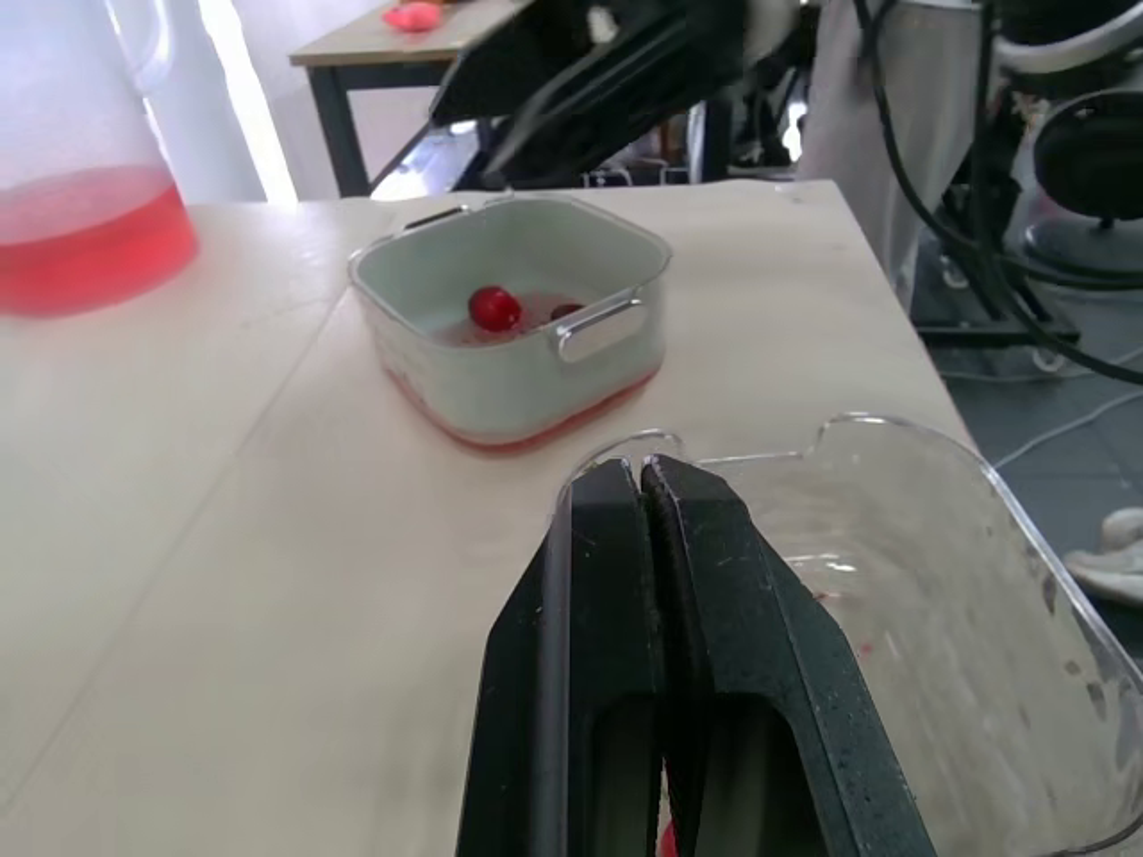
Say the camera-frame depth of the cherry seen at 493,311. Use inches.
16.5 in
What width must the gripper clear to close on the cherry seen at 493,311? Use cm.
3.0 cm
